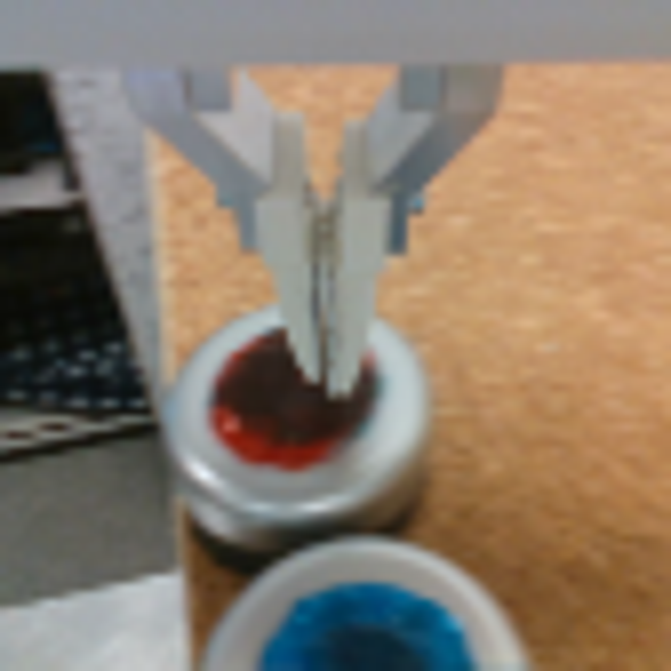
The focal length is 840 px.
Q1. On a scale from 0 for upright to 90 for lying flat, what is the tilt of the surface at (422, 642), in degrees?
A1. 86

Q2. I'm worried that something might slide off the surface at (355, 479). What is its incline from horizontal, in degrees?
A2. 29

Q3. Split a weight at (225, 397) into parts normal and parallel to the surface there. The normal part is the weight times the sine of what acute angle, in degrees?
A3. 76

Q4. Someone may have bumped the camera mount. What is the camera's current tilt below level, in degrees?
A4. 50

